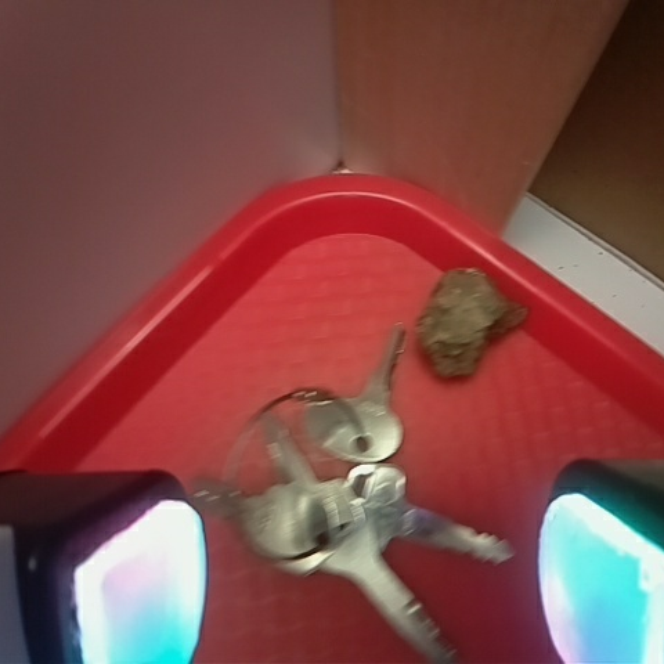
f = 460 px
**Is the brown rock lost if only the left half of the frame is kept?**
Yes

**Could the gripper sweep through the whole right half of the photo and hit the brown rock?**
Yes

